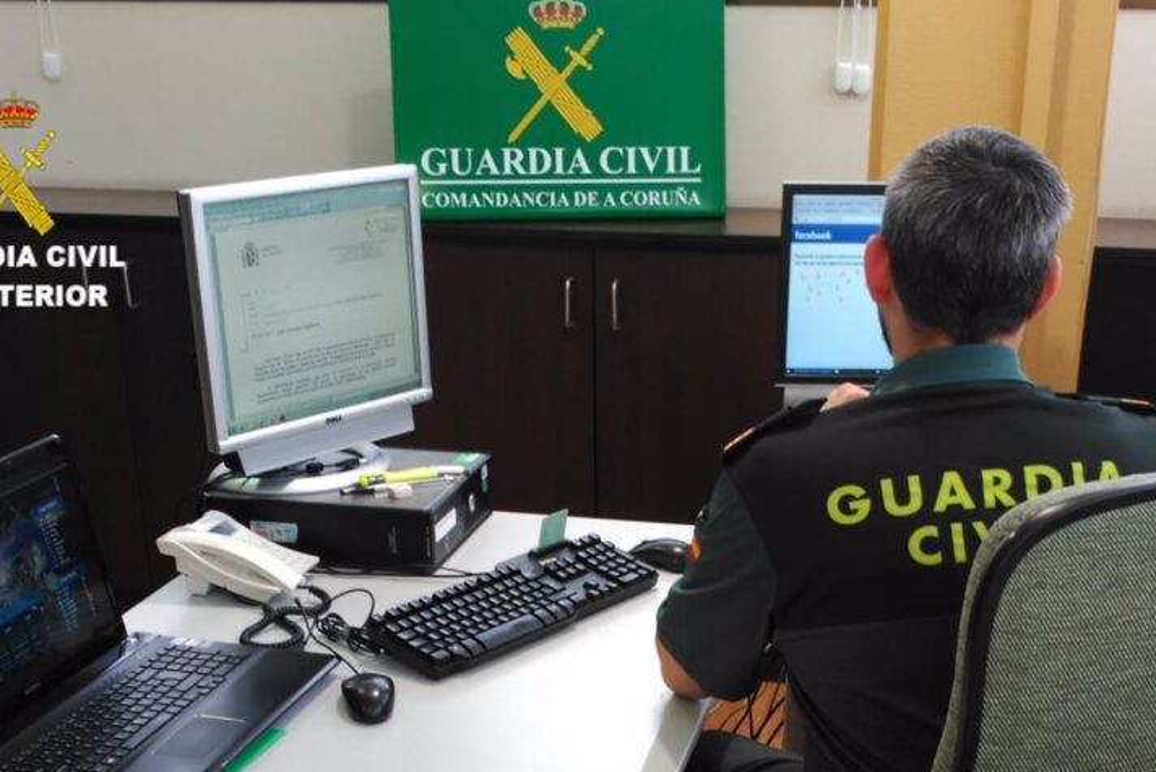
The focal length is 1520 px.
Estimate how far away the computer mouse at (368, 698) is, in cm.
171.8
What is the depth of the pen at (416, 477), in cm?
224.0
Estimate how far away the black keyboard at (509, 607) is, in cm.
194.4
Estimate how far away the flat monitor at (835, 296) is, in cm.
235.4
